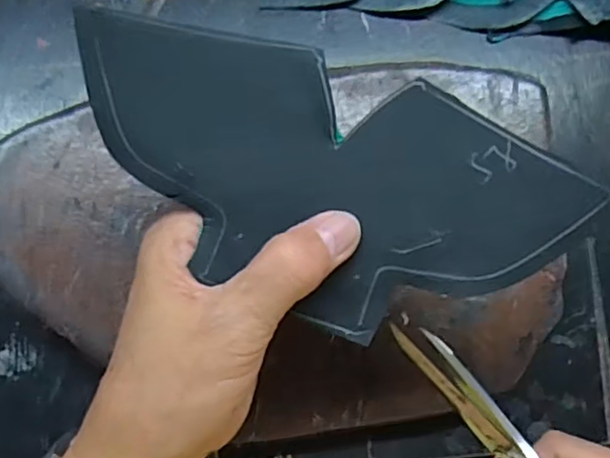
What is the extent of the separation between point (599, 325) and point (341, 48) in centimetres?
20.0

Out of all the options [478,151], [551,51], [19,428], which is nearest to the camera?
[478,151]

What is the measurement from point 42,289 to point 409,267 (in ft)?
0.547

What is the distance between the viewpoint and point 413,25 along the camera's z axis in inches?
13.40

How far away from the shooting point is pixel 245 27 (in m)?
0.327

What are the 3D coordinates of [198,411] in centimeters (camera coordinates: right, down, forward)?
(-3.5, 6.0, 19.6)

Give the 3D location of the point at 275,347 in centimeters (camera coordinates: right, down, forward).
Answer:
(-1.3, 5.5, 27.8)

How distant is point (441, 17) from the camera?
341 millimetres

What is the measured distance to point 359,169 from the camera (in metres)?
0.219

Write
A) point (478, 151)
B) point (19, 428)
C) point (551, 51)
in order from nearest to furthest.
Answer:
point (478, 151)
point (19, 428)
point (551, 51)

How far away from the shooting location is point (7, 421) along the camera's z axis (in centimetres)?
27.9

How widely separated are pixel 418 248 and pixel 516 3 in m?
0.193

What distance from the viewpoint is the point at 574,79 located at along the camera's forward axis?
0.344 m

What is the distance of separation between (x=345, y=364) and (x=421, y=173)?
0.356 ft

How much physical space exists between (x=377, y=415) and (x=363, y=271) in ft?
0.319

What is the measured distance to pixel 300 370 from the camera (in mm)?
279

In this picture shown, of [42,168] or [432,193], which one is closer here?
[432,193]

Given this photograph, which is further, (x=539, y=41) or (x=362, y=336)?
(x=539, y=41)

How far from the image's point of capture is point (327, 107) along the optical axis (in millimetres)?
217

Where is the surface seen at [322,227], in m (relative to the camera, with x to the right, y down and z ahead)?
(0.006, 0.000, 0.208)

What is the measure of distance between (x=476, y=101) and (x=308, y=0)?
10.4 cm

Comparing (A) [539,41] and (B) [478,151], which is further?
(A) [539,41]

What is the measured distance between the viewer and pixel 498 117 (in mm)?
315
